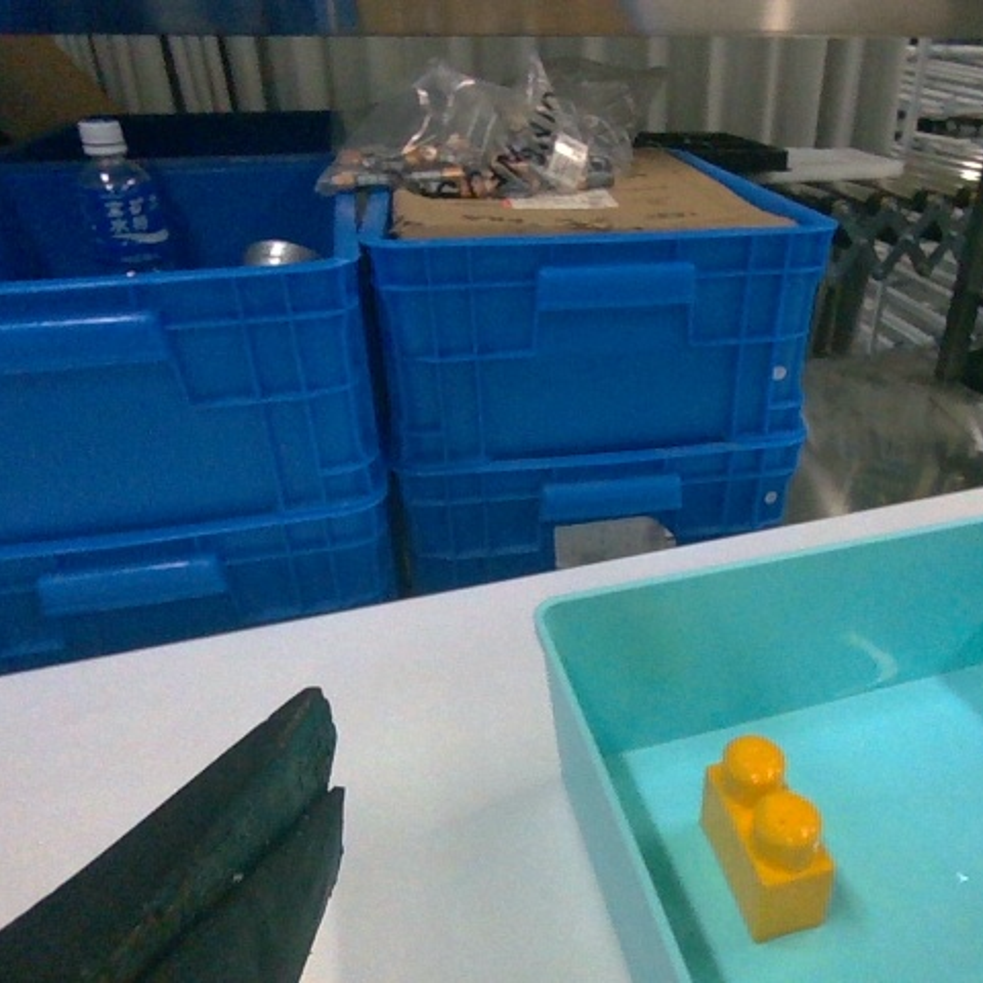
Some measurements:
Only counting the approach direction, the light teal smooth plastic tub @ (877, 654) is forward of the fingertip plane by 27 cm.
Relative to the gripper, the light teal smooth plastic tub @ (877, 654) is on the right.
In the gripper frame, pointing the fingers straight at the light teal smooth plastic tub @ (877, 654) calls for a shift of 14 cm to the right and 22 cm down.
